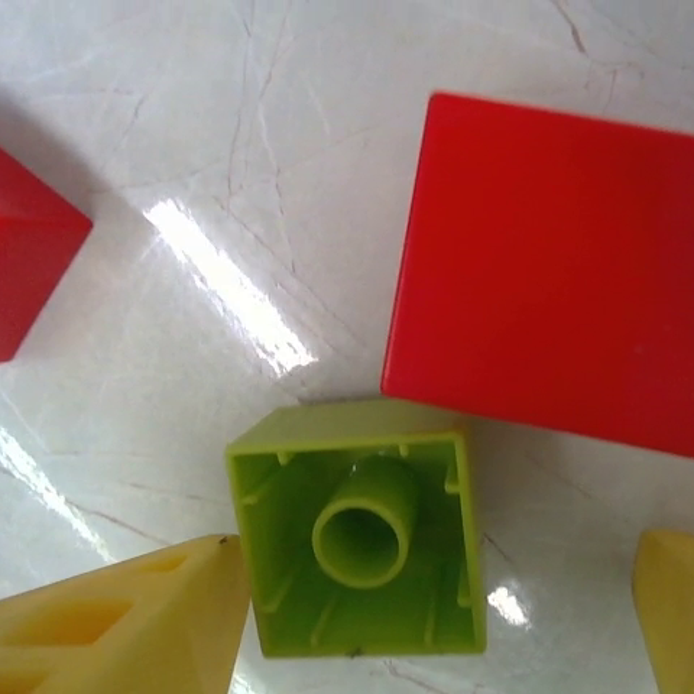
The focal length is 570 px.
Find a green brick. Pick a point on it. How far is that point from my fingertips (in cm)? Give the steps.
Where the fingertips would meet: pixel (439, 563), depth ≈ 9.3 cm
Green brick: pixel (352, 492), depth ≈ 7.8 cm
Forward = object depth - fingertip depth = 7.8 - 9.3 = -1.5 cm
Right of the fingertips ≈ -1.2 cm
Down from the fingertips ≈ -1.5 cm
Distance = √(forward² + right² + down²) = √((-1.5)² + (-1.2)² + (-1.5)²) = 2.4 cm
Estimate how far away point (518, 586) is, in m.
0.097
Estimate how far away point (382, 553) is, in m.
0.083
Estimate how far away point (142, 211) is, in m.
0.093
